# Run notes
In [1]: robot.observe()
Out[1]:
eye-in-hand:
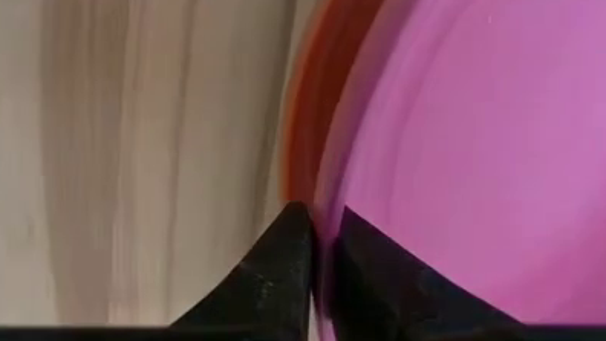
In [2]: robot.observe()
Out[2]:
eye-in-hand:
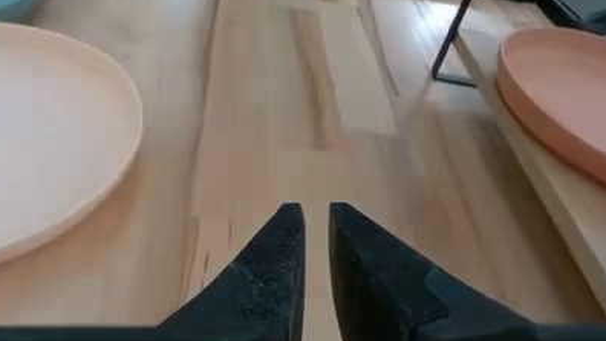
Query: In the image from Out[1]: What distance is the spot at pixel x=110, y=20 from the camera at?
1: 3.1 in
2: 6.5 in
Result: 2
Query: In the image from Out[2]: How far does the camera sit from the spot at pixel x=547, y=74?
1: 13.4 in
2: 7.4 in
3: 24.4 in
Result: 1
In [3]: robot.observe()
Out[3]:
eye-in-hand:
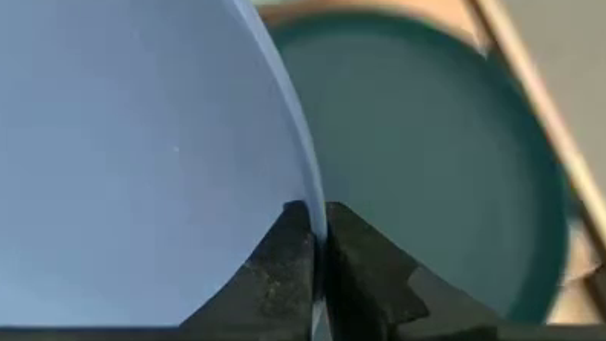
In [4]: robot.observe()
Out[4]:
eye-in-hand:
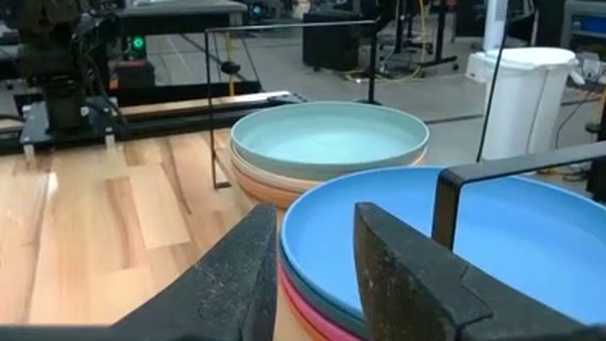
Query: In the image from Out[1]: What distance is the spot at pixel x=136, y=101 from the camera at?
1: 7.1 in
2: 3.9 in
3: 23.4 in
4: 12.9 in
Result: 1
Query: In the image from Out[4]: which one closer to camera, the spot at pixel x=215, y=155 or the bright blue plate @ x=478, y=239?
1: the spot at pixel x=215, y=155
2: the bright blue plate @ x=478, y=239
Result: 2
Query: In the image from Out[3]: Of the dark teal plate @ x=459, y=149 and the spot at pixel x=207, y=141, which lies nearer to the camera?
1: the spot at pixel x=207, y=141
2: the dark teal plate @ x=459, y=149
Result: 1
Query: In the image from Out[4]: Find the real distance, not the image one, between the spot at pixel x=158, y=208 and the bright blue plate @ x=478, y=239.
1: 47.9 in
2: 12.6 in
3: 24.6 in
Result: 2
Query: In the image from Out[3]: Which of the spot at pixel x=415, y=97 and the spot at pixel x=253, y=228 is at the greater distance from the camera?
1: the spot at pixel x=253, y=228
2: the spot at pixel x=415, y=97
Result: 2
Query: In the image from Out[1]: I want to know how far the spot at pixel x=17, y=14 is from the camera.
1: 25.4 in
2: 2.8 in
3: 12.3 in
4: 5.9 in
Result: 4
